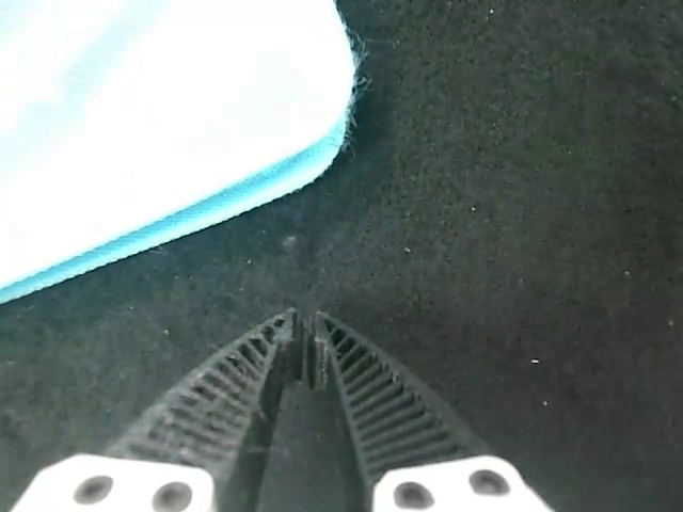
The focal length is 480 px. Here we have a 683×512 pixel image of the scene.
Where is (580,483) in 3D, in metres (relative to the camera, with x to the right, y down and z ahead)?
(0.078, 0.074, 0.154)

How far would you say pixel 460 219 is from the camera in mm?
163

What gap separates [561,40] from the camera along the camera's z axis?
0.521ft

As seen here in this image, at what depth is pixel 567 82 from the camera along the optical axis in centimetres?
15.9

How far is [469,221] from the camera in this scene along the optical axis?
0.535 ft

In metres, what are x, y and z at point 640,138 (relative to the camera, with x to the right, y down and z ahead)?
(0.099, -0.036, 0.157)

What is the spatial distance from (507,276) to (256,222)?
87 mm

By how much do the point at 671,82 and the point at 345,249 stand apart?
0.393 ft

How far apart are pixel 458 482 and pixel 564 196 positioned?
114mm

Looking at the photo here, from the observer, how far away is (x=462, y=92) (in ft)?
0.542

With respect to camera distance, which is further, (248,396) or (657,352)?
(657,352)

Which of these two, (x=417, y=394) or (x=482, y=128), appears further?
(x=482, y=128)

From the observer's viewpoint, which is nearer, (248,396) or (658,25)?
(248,396)

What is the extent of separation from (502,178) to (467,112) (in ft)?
0.083

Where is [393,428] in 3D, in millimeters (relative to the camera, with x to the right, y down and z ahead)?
(11, 34, 93)

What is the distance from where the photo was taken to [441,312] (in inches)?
6.40

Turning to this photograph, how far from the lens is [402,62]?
167 mm

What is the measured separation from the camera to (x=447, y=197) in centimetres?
16.4

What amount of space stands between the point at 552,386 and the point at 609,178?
71 millimetres

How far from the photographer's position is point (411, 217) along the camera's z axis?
0.541 ft
